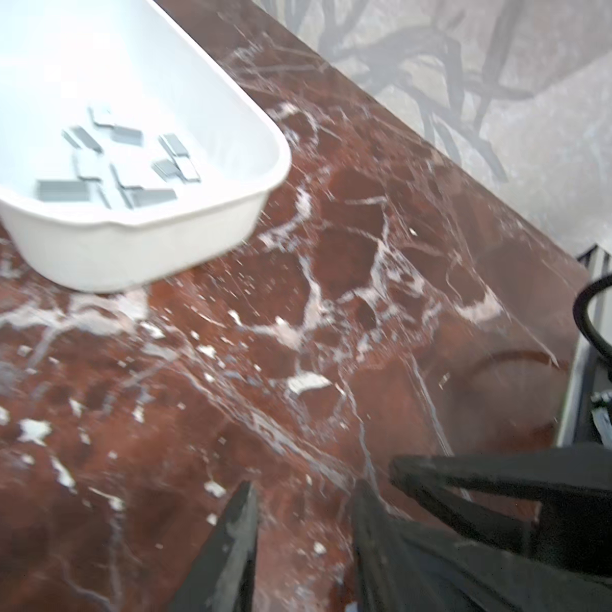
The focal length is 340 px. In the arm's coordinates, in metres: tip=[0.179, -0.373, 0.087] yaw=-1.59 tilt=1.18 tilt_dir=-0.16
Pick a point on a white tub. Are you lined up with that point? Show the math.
White tub: at (4, 67)
Spot straight below the gripper: (240, 543)
Gap right in the image ≈ -0.212 m
Gap up in the image ≈ 0.274 m
Image right, in the arm's axes = (cos(yaw), sin(yaw)) = (cos(-1.59), sin(-1.59)) = (-0.019, -1.000)
Image up, in the arm's axes = (-sin(yaw), cos(yaw)) = (1.000, -0.019)
Move = gap right × image right + gap up × image up = -0.212 × (-0.019, -1.000) + 0.274 × (1.000, -0.019) = (0.278, 0.207) m
Goal = tip + move = (0.179, -0.373) + (0.278, 0.207) = (0.457, -0.166) m
Distance to move = √(0.278² + 0.207²) = 0.347 m
Lined up (within 0.02 m)? 0.347 ≥ 0.02, so no
